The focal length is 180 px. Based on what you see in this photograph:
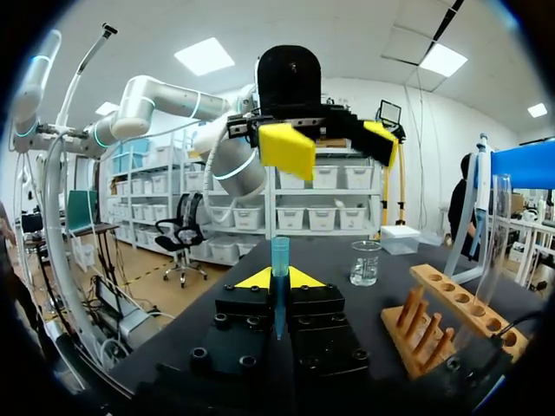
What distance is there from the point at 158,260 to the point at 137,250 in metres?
0.78

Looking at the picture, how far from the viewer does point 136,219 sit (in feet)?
7.74

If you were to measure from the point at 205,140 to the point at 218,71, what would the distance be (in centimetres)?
251.3

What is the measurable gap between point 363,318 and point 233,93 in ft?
10.16

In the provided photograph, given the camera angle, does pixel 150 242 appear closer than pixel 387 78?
No

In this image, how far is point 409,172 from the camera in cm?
202.1

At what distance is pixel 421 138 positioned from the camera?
6.442 feet

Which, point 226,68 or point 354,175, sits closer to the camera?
point 354,175

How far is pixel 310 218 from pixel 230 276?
1464 mm

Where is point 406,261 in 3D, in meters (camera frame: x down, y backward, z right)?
(0.161, -0.396, 0.341)

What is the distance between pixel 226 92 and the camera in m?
2.50

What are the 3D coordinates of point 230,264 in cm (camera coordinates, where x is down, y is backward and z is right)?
(72.9, -200.2, -59.7)

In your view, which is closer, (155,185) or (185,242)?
(185,242)

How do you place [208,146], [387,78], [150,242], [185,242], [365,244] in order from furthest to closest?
[150,242] > [387,78] > [185,242] > [365,244] > [208,146]

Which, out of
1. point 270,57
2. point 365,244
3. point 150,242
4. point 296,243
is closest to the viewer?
point 270,57

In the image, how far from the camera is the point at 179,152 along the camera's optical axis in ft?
7.39

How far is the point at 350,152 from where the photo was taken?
1712 millimetres

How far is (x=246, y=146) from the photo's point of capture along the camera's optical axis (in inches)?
13.33

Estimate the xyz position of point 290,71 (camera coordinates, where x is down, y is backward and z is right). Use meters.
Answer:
(-0.128, -0.146, 0.010)

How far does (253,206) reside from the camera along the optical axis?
6.786ft

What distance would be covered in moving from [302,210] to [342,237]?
613 millimetres

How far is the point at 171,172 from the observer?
6.909ft

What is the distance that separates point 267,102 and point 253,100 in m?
0.08
